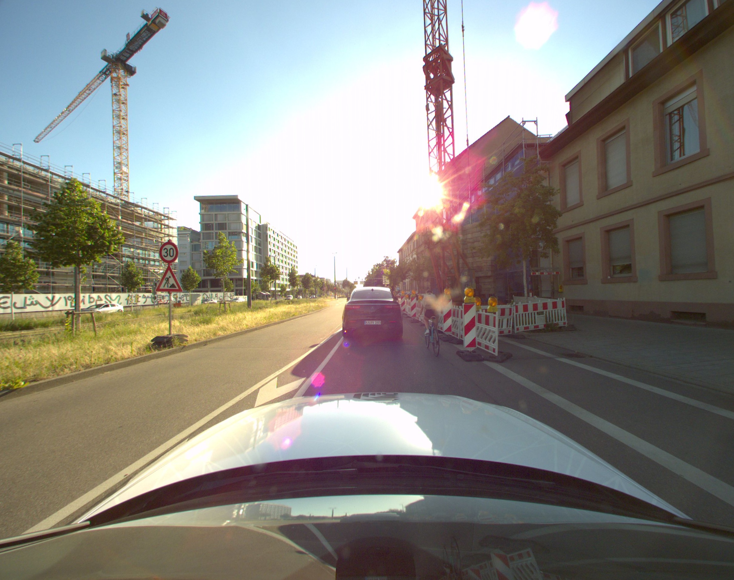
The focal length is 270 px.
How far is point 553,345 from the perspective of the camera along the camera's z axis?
302 inches

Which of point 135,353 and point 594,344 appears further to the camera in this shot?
point 594,344

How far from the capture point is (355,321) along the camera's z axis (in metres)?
8.41

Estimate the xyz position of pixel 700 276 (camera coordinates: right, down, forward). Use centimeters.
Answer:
(985, -36, 824)

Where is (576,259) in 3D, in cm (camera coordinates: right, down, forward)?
(986, -137, 1322)

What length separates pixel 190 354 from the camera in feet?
22.8

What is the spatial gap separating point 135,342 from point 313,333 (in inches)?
203

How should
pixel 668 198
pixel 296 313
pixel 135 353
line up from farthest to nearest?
1. pixel 296 313
2. pixel 668 198
3. pixel 135 353

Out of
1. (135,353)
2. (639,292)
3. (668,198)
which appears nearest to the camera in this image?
(135,353)

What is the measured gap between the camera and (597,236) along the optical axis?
11.8 metres

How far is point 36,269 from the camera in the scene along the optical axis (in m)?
20.5

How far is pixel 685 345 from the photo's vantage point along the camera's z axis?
6.42 metres

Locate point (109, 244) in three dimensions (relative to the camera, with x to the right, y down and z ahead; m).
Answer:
(-9.55, -1.56, 9.98)

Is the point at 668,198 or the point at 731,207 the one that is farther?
the point at 668,198

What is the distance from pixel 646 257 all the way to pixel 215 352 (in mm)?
14460

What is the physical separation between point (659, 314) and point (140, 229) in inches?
2932

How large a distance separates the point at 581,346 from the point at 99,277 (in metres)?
65.2

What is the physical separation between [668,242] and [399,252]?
6312 cm

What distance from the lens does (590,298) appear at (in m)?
12.3

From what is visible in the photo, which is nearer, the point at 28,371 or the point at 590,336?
the point at 28,371

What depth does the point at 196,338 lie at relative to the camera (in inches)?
333

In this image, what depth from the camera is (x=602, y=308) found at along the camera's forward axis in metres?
11.7

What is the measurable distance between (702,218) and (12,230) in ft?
204
